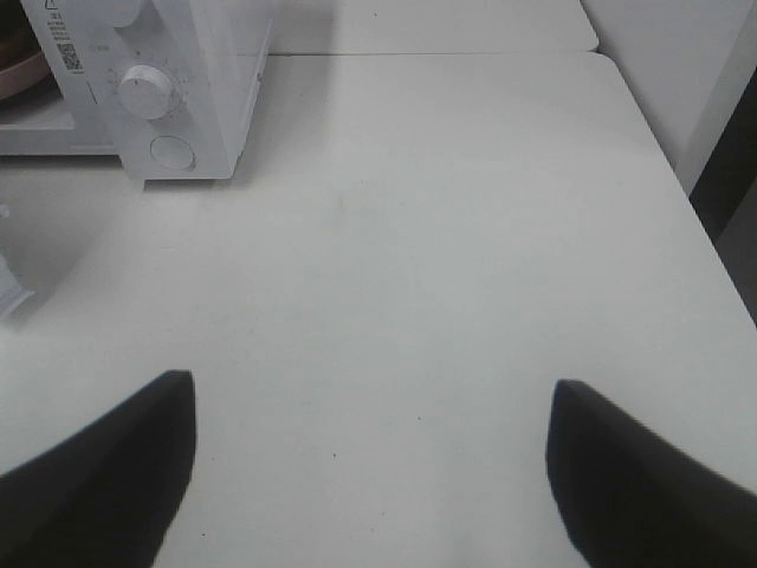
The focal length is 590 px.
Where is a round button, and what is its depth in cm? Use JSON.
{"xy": [148, 95], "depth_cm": 44.6}
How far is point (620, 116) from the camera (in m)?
0.600
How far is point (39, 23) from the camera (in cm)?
42.1
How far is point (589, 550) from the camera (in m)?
0.105
